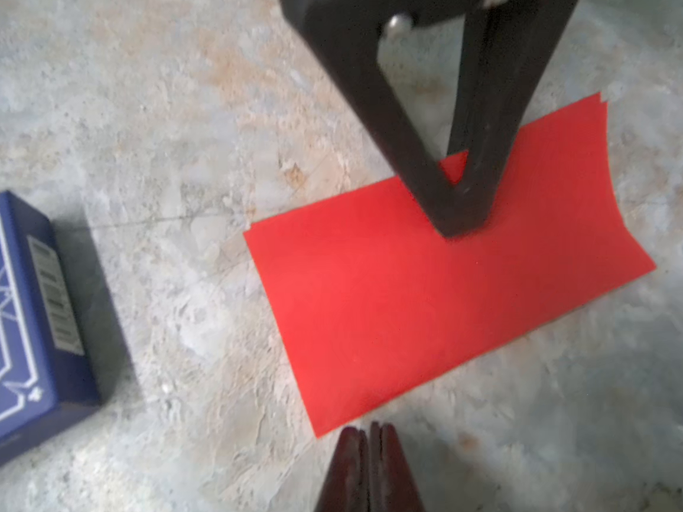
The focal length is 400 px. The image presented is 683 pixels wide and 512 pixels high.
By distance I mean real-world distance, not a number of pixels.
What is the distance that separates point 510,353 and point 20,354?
125mm

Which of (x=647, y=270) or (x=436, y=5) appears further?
(x=647, y=270)

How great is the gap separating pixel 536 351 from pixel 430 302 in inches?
1.31

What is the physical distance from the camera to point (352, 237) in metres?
0.13

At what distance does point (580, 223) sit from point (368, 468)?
0.327ft

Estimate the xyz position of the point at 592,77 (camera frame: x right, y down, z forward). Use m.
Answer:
(0.103, -0.068, 0.154)

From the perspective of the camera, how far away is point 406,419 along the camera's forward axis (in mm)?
110

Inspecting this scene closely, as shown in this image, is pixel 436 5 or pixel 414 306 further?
pixel 414 306

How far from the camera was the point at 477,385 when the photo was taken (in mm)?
113

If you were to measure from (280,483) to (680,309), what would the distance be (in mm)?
128

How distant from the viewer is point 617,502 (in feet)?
0.34

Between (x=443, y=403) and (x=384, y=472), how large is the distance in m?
0.04

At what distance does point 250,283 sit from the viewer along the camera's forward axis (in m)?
0.12

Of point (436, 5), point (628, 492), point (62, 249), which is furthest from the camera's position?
point (62, 249)

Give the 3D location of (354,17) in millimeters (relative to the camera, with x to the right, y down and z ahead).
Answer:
(3, -42, 72)

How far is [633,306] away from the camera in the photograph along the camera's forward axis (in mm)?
121

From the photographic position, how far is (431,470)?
0.11 m

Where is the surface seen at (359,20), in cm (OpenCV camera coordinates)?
(0.4, -4.2, 7.3)

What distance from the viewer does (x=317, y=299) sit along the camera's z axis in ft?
0.39

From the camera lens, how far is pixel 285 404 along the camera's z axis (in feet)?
0.37

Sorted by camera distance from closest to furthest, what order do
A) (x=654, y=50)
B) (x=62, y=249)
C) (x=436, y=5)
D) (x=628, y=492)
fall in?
(x=436, y=5) < (x=628, y=492) < (x=62, y=249) < (x=654, y=50)

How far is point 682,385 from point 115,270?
171 millimetres

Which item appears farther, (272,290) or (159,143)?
(159,143)
